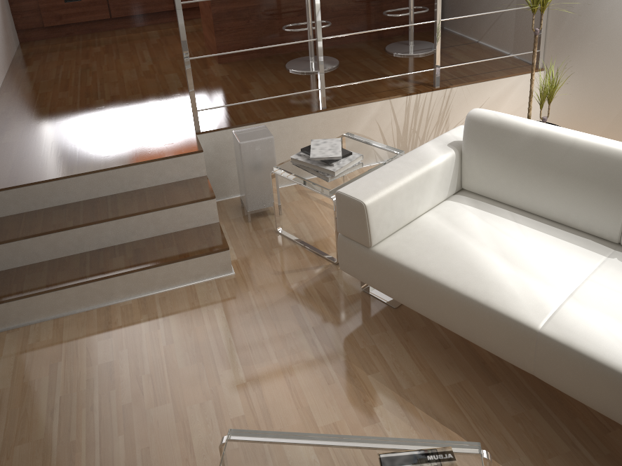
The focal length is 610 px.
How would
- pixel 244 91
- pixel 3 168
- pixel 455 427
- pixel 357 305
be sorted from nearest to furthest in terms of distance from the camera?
pixel 455 427, pixel 357 305, pixel 3 168, pixel 244 91

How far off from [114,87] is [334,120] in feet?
5.43

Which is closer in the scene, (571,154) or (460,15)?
(571,154)

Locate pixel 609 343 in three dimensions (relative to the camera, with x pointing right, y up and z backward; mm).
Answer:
(896, -327, -1929)

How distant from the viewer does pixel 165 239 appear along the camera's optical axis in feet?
9.97

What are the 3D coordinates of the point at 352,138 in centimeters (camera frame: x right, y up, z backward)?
(23, 51, -331)

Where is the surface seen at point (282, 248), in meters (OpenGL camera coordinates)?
(-0.14, -0.07, -3.18)

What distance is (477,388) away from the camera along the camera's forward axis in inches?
92.1

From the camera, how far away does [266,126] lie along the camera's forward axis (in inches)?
138

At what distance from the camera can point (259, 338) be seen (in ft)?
8.62

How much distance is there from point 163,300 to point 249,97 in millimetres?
1535

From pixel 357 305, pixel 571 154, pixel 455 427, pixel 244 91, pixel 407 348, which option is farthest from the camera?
pixel 244 91

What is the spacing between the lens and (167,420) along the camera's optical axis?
2306 millimetres

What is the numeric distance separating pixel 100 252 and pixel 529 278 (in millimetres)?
1933

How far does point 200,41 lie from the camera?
512cm

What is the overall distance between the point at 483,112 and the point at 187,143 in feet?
5.09

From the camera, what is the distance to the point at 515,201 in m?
2.58

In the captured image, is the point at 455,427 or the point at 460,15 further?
the point at 460,15

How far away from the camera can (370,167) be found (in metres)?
3.00

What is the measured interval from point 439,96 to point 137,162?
1888 millimetres

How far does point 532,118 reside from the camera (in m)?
4.10

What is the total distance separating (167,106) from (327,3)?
161cm
